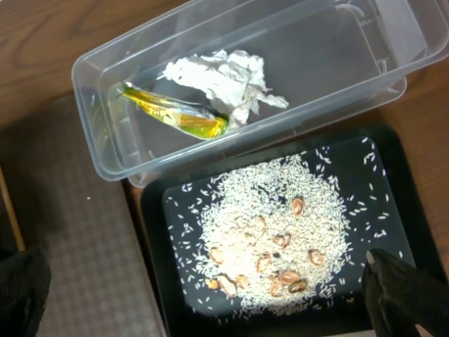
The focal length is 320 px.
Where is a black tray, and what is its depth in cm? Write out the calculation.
Pixel: (190, 320)
Opposite edges: (156, 280), (422, 212)
Span in pixels = √((422 - 156)² + (280 - 212)²) = 275 px
Physical span ≈ 29.1 cm
Depth = focal length × physical span / span in pixels = 320 × 29.1 / 275 = 33.9 cm
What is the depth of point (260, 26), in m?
0.37
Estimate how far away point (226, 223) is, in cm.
36.6
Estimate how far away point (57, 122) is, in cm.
43.5
